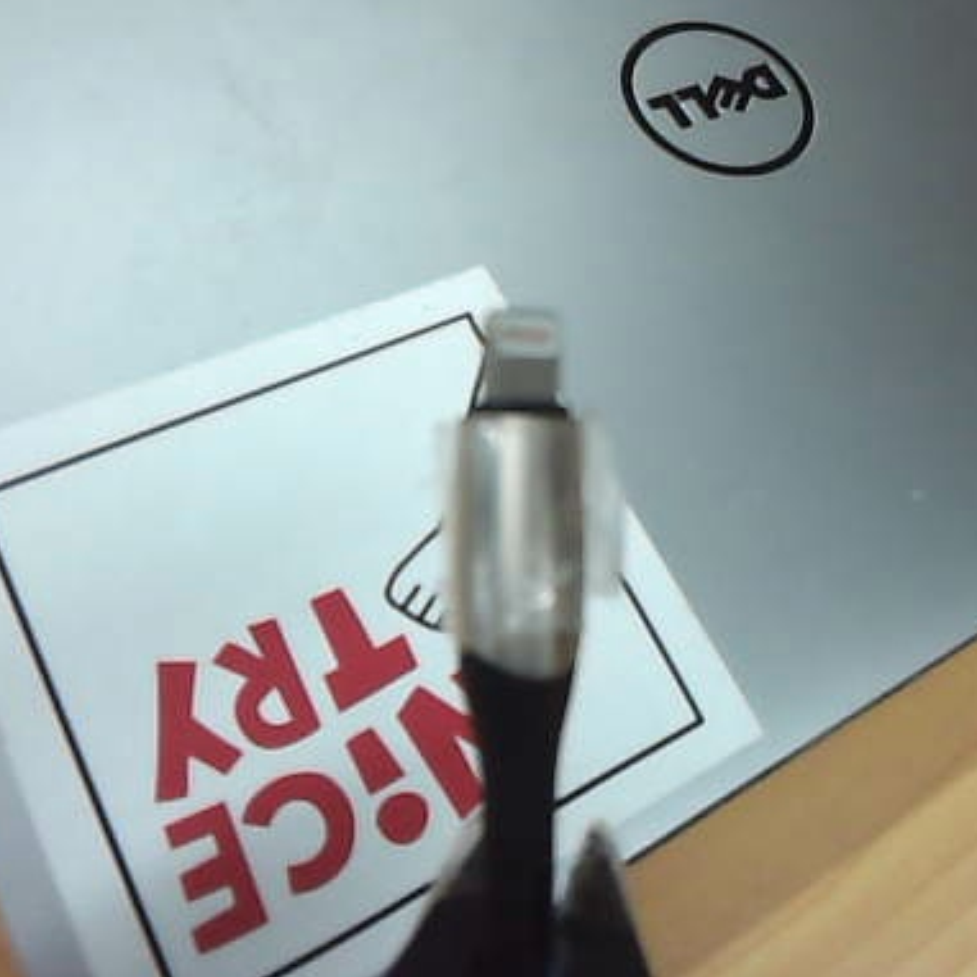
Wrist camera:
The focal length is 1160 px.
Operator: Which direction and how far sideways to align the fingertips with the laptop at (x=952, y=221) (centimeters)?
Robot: Around 6.9 cm to the right.
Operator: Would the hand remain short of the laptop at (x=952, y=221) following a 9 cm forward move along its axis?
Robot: Yes
